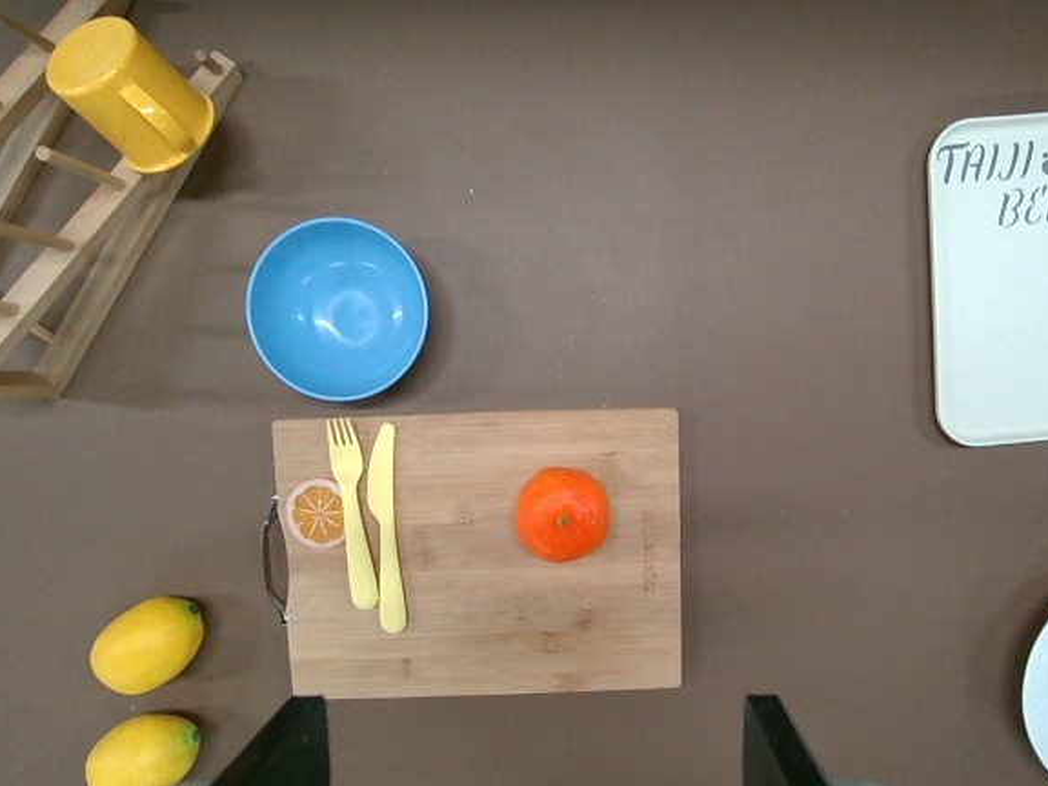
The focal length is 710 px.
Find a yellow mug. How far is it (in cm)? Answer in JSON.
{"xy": [106, 71], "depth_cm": 43.7}
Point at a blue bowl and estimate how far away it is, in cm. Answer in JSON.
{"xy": [335, 299], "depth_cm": 55.7}
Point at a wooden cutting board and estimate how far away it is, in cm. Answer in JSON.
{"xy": [506, 623], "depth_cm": 58.8}
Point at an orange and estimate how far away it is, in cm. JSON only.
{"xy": [563, 504], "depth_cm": 52.1}
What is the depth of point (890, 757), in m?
0.622
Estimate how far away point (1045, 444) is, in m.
0.598
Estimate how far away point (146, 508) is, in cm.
58.5
